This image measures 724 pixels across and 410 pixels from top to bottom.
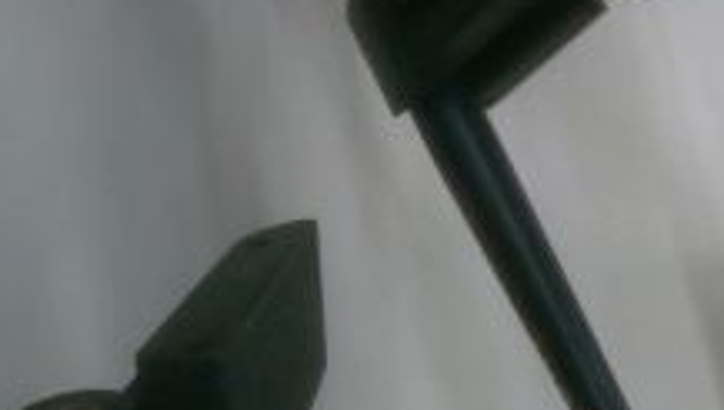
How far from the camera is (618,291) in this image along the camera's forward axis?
0.23 metres

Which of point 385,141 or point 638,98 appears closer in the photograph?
point 385,141

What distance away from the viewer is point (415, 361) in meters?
0.18

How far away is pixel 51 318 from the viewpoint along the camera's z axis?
0.15m

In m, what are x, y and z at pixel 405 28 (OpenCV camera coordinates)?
(0.006, -0.023, 0.094)

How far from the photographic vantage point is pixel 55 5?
6.62 inches

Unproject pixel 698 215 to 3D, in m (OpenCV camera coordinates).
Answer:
(0.136, 0.004, 0.277)

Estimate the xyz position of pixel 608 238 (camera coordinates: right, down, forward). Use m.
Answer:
(0.085, 0.012, 0.241)

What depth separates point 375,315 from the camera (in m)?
0.18

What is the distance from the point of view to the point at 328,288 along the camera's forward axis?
178mm

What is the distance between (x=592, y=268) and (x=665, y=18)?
0.15m

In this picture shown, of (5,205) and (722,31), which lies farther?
(722,31)

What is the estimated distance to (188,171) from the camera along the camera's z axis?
0.17 m

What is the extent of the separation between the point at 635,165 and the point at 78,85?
0.630 ft

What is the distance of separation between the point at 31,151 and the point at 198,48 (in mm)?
47

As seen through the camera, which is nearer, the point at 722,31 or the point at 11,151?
the point at 11,151

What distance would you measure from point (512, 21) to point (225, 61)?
0.11 metres

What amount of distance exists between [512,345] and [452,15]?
0.430 ft

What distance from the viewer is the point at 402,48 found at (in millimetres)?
95

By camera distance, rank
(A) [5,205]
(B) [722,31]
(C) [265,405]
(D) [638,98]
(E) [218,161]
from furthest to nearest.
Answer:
(B) [722,31] → (D) [638,98] → (E) [218,161] → (A) [5,205] → (C) [265,405]

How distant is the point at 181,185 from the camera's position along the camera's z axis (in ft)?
0.55

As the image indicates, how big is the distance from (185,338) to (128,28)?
0.12m

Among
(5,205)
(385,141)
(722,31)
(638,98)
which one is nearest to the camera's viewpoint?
(5,205)
